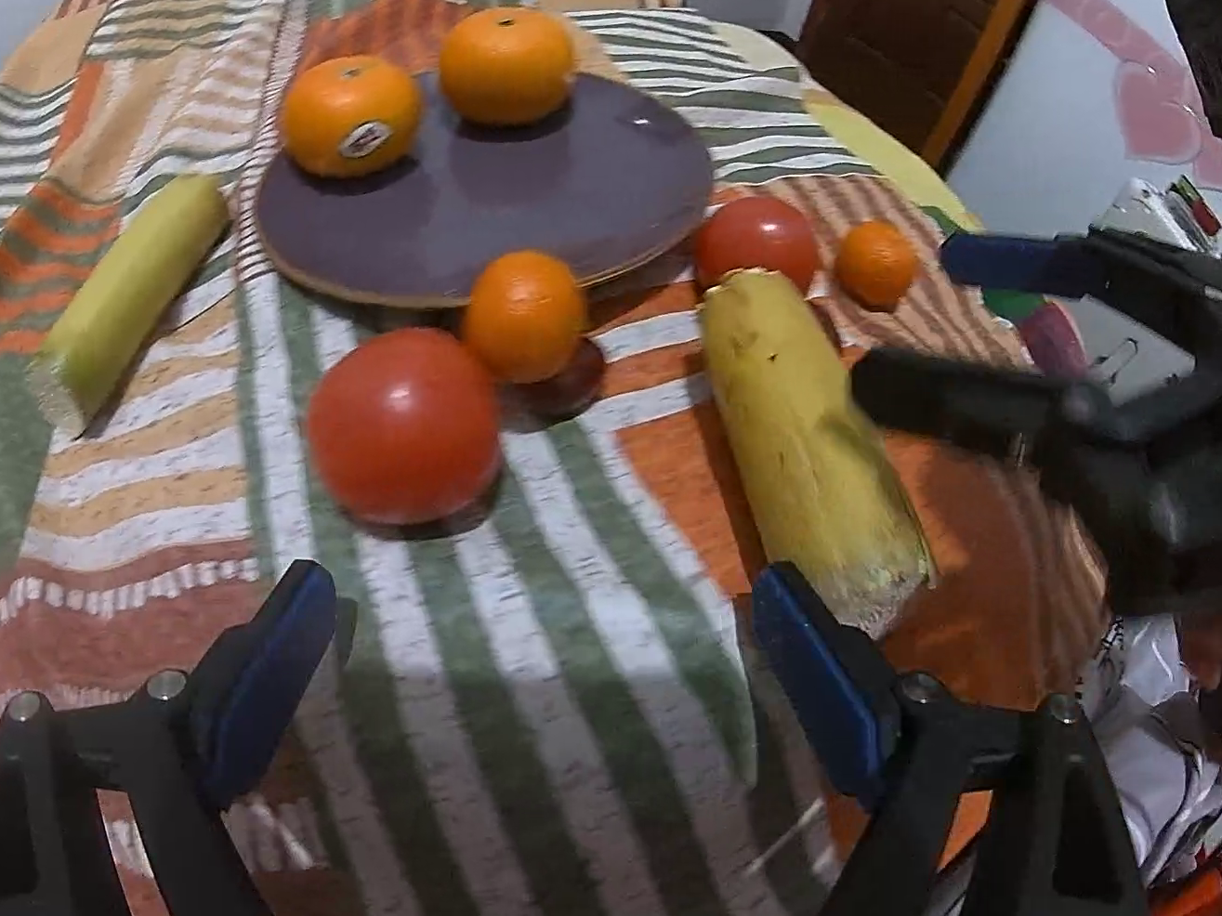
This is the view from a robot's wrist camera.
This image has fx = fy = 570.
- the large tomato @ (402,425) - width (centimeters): 4.7
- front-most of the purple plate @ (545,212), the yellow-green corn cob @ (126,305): yellow-green corn cob
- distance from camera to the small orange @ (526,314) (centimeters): 13.7
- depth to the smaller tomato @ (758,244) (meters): 0.174
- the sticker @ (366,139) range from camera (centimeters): 20.6
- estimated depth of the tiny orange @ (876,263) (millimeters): 206
